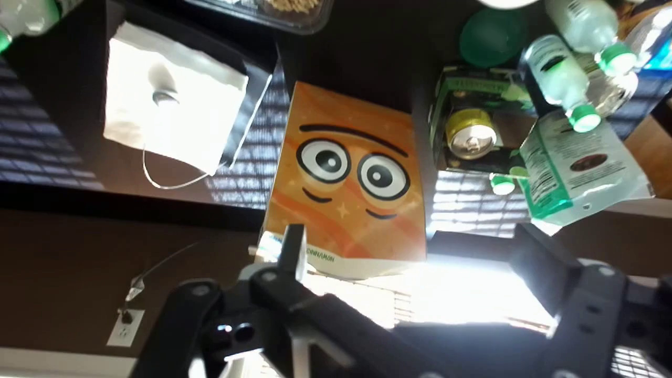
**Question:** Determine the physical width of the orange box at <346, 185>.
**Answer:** 185 mm.

